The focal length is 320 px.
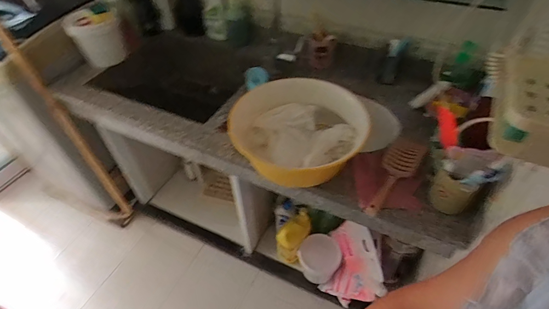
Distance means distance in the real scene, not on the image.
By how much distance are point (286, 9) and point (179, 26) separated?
565 millimetres

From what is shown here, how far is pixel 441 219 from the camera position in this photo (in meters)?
0.688

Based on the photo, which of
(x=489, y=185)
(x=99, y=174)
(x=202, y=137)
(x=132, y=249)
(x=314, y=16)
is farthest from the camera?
(x=132, y=249)

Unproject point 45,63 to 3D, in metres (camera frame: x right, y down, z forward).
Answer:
(-0.847, -0.335, 1.184)

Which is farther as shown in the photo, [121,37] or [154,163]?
[154,163]

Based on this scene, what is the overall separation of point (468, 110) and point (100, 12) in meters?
1.253

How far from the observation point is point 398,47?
102.9 centimetres

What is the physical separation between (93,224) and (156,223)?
1.317 ft

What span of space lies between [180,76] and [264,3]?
1.934ft

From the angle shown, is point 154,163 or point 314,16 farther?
point 154,163

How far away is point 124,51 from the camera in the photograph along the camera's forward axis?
1.329 m

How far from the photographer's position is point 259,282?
4.995ft

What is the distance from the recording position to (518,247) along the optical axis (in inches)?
8.11

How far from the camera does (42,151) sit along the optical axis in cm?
158.5

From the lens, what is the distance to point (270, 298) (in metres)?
1.470

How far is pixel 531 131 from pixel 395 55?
0.837m

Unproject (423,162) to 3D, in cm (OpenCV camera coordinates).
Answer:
(35.8, 2.0, 77.3)

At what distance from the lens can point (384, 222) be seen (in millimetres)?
752

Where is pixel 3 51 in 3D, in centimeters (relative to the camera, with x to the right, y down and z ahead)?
(-87.8, -33.4, 103.7)

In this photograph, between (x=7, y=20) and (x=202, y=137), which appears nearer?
(x=202, y=137)

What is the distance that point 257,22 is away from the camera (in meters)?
1.189

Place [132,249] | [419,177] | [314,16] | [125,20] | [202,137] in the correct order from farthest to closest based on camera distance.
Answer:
[132,249] → [125,20] → [314,16] → [202,137] → [419,177]

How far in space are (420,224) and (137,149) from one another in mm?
1257
